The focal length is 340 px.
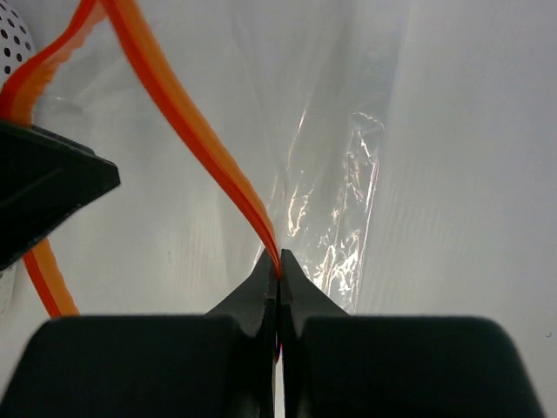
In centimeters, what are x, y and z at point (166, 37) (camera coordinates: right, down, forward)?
(-8.8, -13.4, 25.9)

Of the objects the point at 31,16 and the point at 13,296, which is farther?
the point at 13,296

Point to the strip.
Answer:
[191, 131]

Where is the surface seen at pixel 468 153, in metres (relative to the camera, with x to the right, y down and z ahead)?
(0.142, -0.045, 0.257)

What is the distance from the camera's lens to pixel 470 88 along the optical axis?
0.247 metres

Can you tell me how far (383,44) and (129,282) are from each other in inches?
11.43

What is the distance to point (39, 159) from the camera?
0.141 meters

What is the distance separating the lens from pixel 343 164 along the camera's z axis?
0.879ft

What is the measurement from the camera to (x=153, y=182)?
286mm

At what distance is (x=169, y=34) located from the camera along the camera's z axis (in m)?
0.258

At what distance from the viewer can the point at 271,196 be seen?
0.279m

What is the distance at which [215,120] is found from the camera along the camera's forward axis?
0.270 metres

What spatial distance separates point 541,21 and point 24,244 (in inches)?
13.22

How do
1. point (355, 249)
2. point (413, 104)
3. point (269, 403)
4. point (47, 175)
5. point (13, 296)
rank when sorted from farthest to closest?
point (13, 296) → point (355, 249) → point (413, 104) → point (47, 175) → point (269, 403)

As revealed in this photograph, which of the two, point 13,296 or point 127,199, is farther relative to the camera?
point 13,296

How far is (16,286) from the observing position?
318 mm

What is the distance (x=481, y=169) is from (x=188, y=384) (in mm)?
284

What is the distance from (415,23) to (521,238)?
184mm
